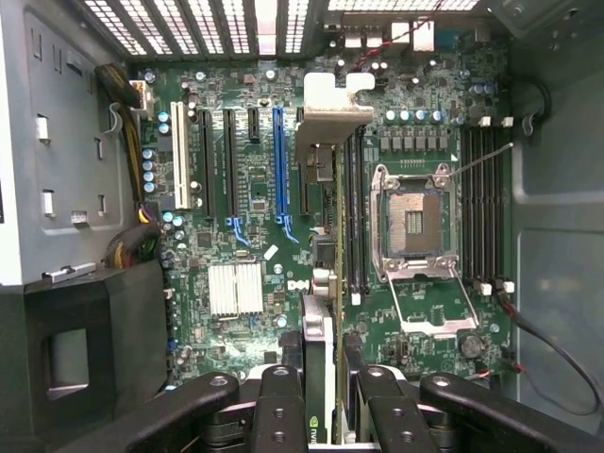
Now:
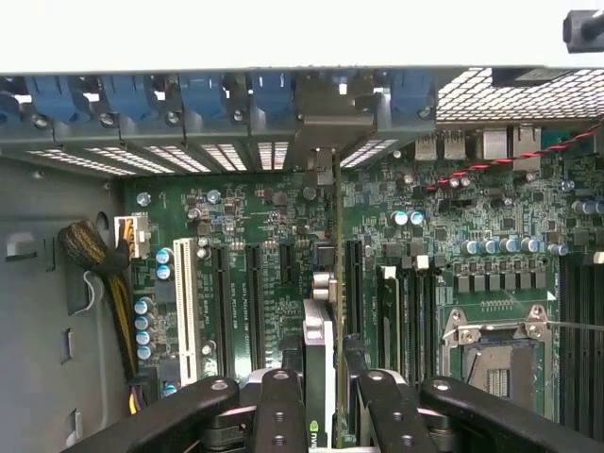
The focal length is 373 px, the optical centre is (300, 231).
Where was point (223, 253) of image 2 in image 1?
[206, 114]
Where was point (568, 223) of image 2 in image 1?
[466, 102]
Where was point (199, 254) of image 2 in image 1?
[189, 114]
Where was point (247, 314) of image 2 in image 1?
[224, 164]
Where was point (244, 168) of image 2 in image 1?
[222, 51]
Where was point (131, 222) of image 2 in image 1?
[141, 84]
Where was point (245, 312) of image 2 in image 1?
[223, 163]
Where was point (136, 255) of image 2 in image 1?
[144, 108]
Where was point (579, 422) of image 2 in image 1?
[476, 253]
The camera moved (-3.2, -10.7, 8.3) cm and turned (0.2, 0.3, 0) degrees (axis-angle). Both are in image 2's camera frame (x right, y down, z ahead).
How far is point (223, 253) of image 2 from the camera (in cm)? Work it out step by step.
In image 1: (206, 114)
Lens distortion: small
With the camera's turn undone = (206, 114) rotated by (-0.2, -0.3, 0) degrees = (204, 115)
Disparity in y = 115 - 253 = -138 px
Pixels from centre = 115 - 231 = -116 px
Depth = (focal length * move down - pixels from centre * move ahead) / disparity = (373 * (-10.7) - (-116) * 8.3) / (-138) = (-3991.1 - (-962.8)) / (-138) = -3028.3 / (-138) = 21.9 cm
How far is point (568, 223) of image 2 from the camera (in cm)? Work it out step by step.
In image 1: (466, 102)
Lens distortion: small
With the camera's turn undone = (466, 102) rotated by (-0.2, -0.3, 0) degrees = (463, 104)
Disparity in y = 104 - 223 = -119 px
Pixels from centre = 104 - 231 = -127 px
Depth = (focal length * move down - pixels from centre * move ahead) / disparity = (373 * (-10.7) - (-127) * 8.3) / (-119) = (-3991.1 - (-1054.1)) / (-119) = -2937 / (-119) = 24.7 cm
